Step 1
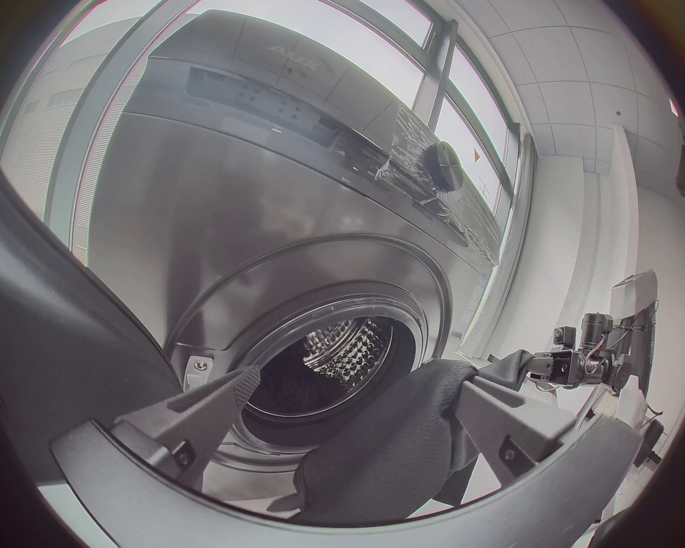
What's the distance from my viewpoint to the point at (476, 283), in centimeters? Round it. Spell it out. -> thirty-two centimetres
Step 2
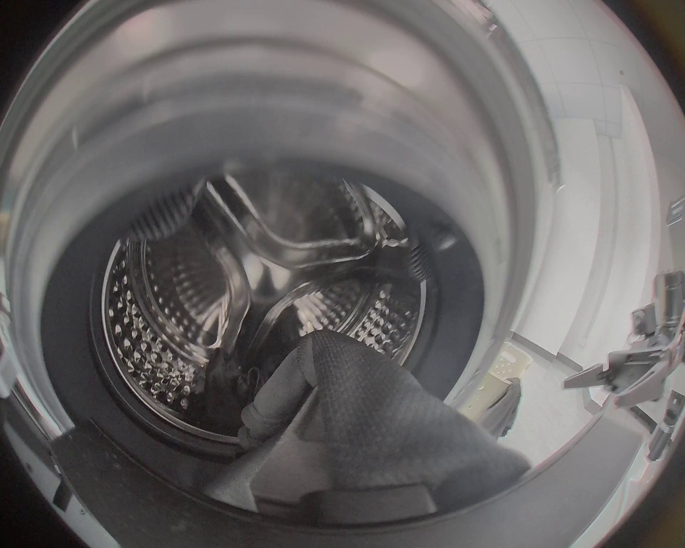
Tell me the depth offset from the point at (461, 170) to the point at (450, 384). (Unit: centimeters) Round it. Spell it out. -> nine centimetres
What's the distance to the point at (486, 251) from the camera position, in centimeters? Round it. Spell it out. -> nine centimetres
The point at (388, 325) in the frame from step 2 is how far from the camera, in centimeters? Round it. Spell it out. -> thirty-eight centimetres
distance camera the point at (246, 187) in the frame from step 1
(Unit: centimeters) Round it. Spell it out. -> eleven centimetres
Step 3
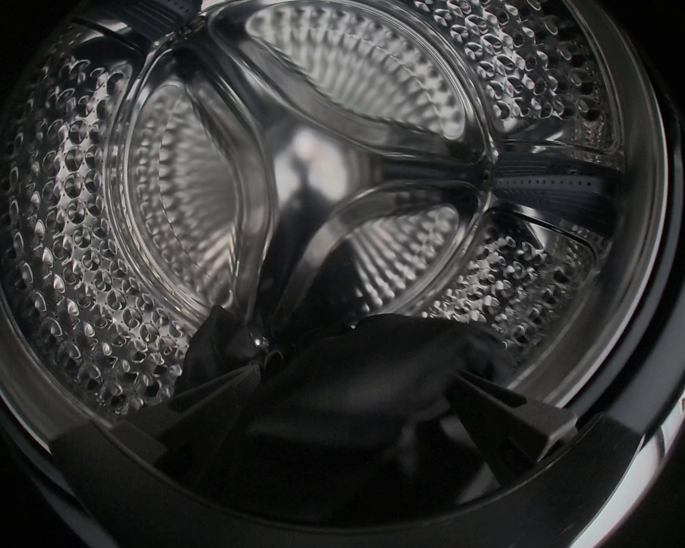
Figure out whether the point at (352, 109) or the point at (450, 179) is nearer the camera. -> the point at (352, 109)
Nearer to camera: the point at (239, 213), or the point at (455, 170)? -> the point at (239, 213)
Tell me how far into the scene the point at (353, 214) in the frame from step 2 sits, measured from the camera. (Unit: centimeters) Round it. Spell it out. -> thirty-eight centimetres
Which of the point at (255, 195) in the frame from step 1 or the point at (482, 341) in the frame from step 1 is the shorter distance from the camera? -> the point at (255, 195) in the frame from step 1
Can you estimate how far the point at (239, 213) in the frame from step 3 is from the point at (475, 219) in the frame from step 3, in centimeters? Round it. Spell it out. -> thirty-one centimetres
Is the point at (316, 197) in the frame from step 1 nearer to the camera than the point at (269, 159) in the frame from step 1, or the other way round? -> the point at (269, 159) in the frame from step 1
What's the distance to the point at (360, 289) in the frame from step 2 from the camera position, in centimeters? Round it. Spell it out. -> forty-four centimetres
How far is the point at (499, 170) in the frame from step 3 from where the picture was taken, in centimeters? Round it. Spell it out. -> seventeen centimetres
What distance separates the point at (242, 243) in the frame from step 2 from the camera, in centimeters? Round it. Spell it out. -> twenty-eight centimetres
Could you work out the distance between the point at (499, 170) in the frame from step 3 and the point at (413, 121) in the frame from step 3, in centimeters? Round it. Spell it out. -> thirteen centimetres
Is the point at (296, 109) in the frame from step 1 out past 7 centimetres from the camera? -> yes
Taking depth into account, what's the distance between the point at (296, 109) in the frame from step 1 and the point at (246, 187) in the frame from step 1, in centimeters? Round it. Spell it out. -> seven centimetres
